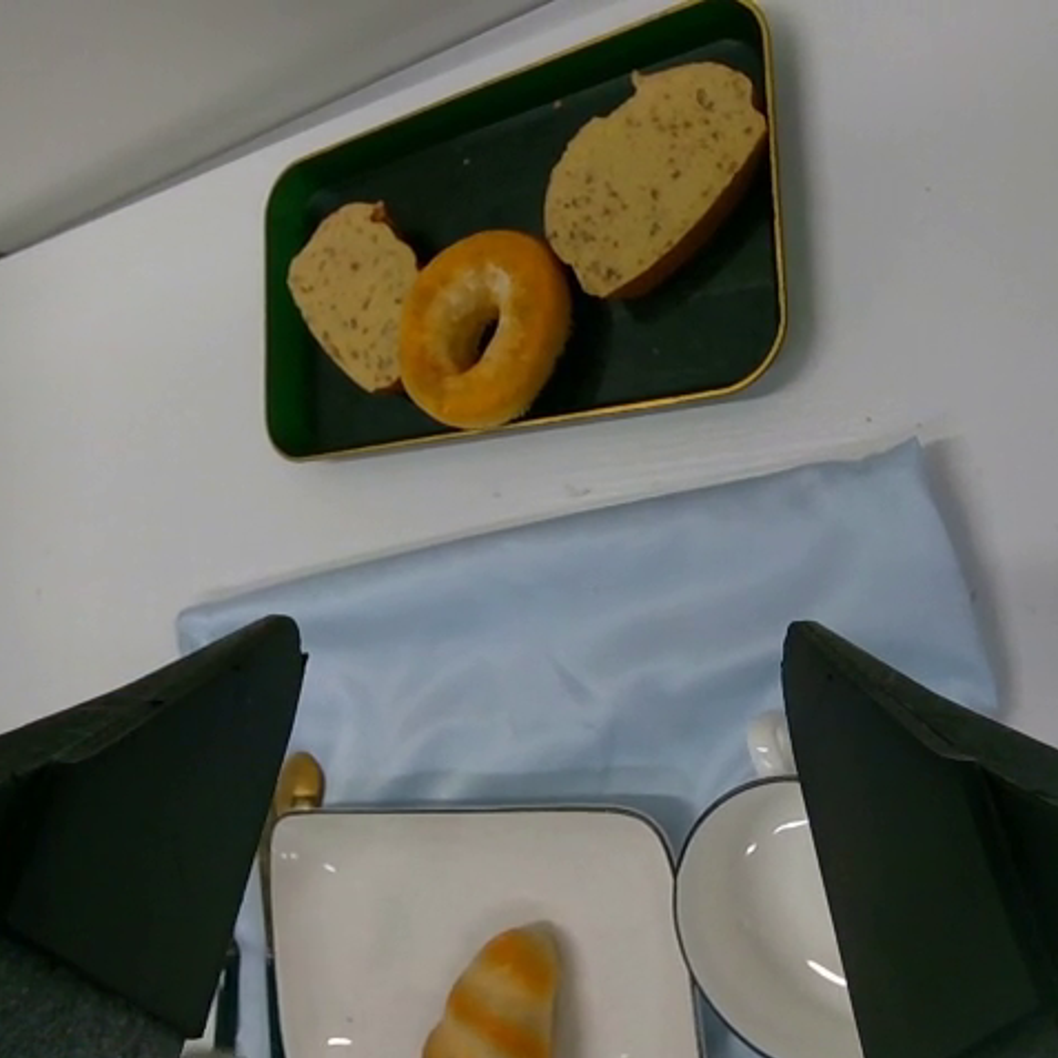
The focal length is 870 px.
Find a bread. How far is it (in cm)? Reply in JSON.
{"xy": [657, 171], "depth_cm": 38.4}
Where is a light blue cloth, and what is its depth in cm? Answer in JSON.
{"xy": [584, 655], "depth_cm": 41.3}
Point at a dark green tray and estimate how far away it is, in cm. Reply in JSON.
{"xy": [460, 167], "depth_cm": 47.2}
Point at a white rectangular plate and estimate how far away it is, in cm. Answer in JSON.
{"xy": [387, 899], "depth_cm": 45.8}
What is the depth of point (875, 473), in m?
0.336
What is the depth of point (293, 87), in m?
0.526
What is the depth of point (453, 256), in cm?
41.9
